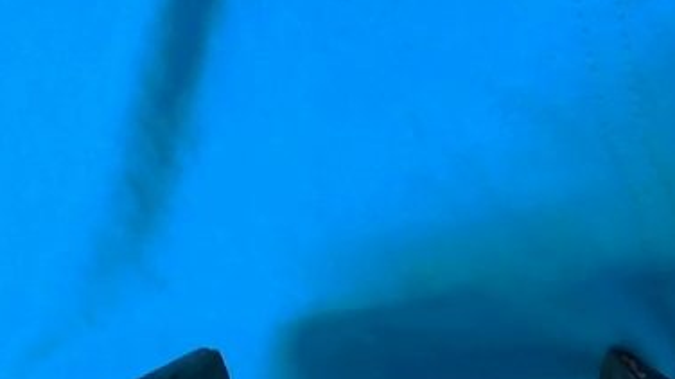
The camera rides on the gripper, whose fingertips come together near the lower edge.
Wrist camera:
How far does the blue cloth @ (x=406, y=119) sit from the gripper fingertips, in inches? 2.0
